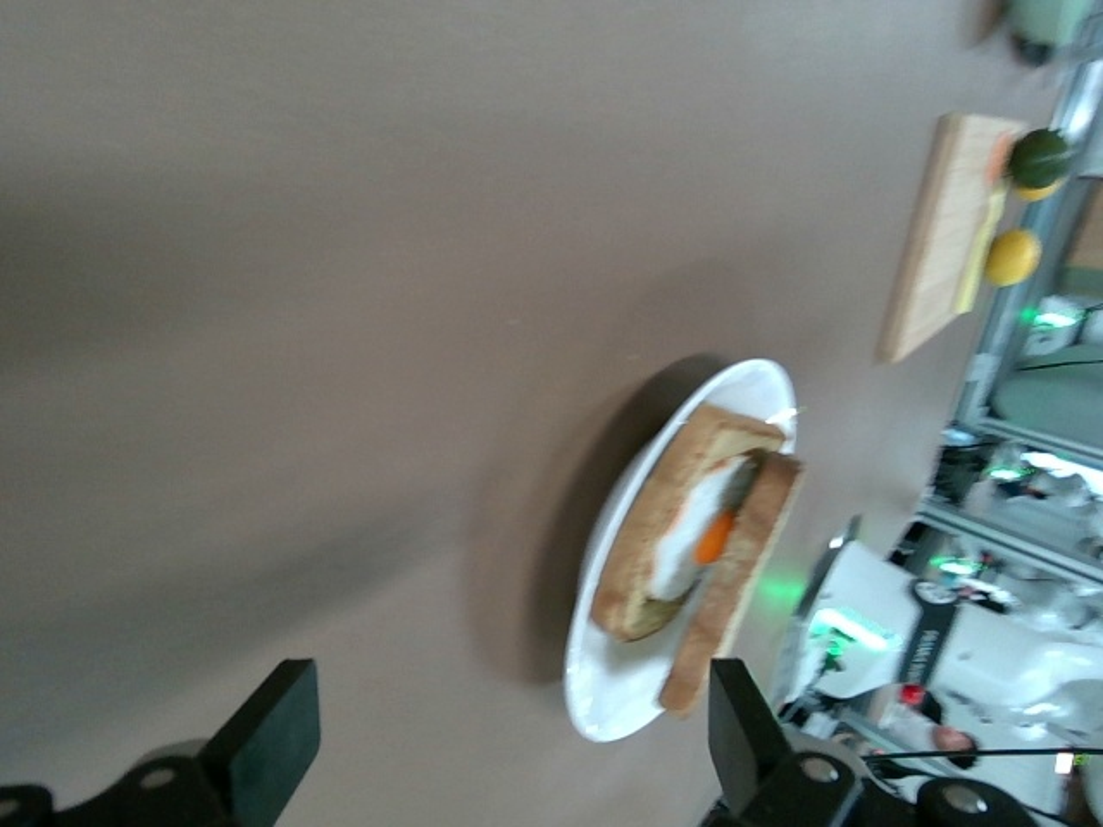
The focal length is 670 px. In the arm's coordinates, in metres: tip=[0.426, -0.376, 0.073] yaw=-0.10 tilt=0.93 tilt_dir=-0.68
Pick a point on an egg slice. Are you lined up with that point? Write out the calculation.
Egg slice: pixel (676, 572)
Where the gripper would land if lowered vertically: (339, 539)
Error right in the picture: about 0.160 m
Error up in the picture: about -0.110 m
Picture right, in the arm's axes = (cos(yaw), sin(yaw)) = (cos(-0.10), sin(-0.10)) = (0.995, -0.100)
Picture up, in the arm's axes = (-sin(yaw), cos(yaw)) = (0.100, 0.995)
Move = error right * picture right + error up * picture up = 0.160 * (0.995, -0.100) + (-0.110) * (0.100, 0.995) = (0.148, -0.125) m
Target = tip + move = (0.426, -0.376) + (0.148, -0.125) = (0.574, -0.501) m
Distance to move = sqrt(0.148^2 + (-0.125)^2) = 0.194 m
Lined up (within 0.02 m)? 0.194 >= 0.02, so no
